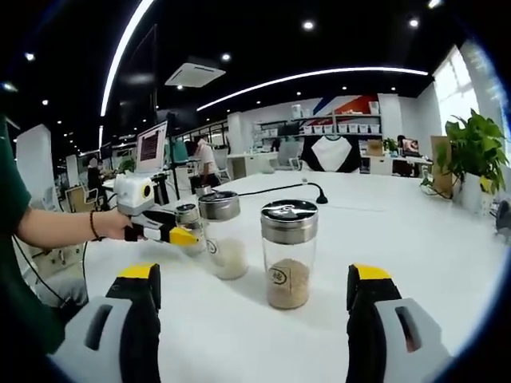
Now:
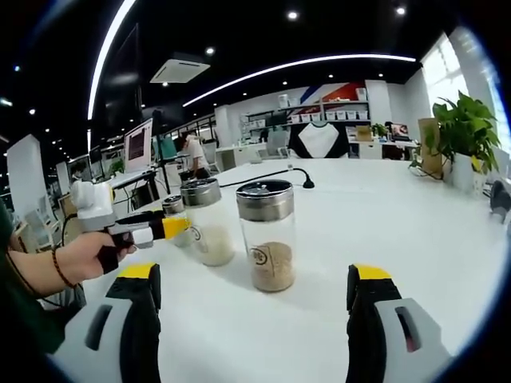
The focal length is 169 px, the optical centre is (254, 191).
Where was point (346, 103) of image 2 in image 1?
[358, 116]
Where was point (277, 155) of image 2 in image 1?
[288, 166]
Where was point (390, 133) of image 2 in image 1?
[401, 148]
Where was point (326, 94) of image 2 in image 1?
[339, 106]
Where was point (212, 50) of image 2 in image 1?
[228, 56]
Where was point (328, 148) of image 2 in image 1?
[340, 162]
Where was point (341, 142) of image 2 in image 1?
[353, 156]
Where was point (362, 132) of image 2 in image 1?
[373, 146]
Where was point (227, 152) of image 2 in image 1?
[238, 159]
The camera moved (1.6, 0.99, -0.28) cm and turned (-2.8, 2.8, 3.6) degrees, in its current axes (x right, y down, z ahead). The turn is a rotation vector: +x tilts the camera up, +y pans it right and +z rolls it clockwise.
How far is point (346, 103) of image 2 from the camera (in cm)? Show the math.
Same point in image 1: (358, 116)
Lens distortion: too large to triangulate
Estimated depth ≈ 380.2 cm
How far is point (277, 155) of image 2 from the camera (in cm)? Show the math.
Same point in image 1: (288, 166)
Lens distortion: small
Corrected for the turn = (288, 166) rotated by (2.8, -2.8, -3.6) degrees = (278, 156)
Shift in x = 278 − 277 = 1 px, too small to triangulate
Estimated depth ≈ 331.1 cm
